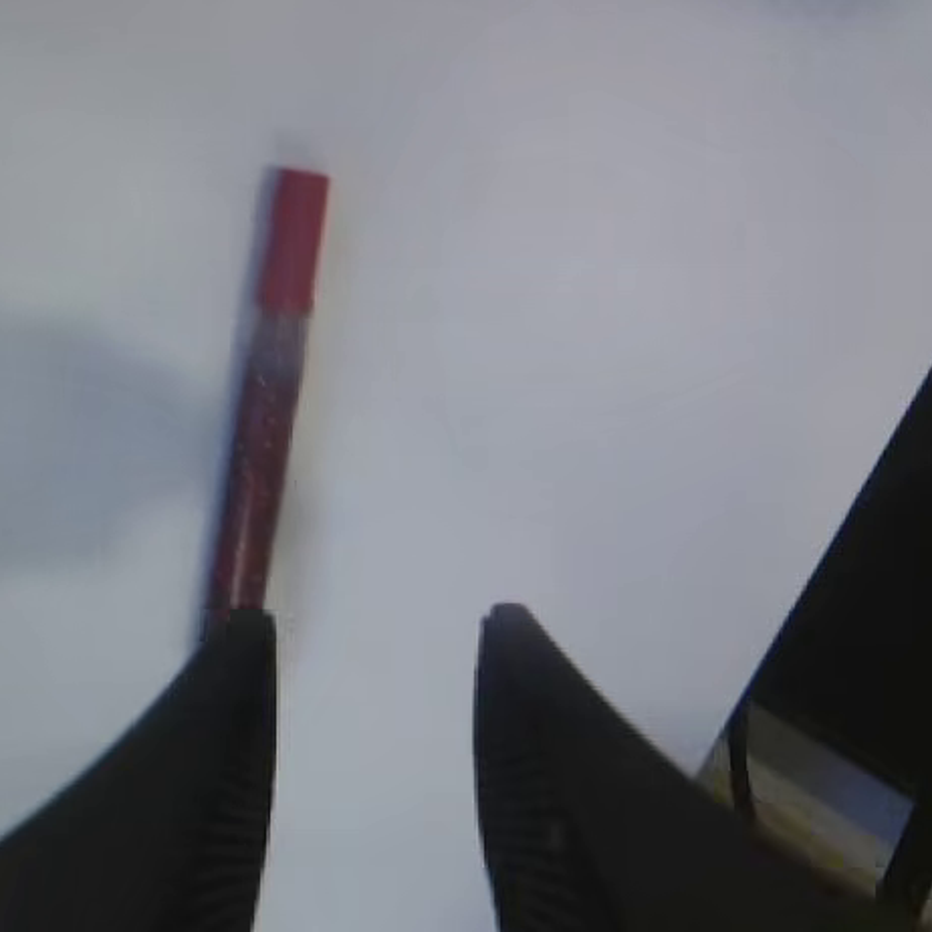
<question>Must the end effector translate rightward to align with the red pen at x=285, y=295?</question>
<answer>No.</answer>
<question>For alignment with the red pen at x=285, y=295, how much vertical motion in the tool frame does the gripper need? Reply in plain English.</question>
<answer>A correction of 0.020 m up.</answer>
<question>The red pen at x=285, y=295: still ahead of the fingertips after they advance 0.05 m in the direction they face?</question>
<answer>Yes.</answer>
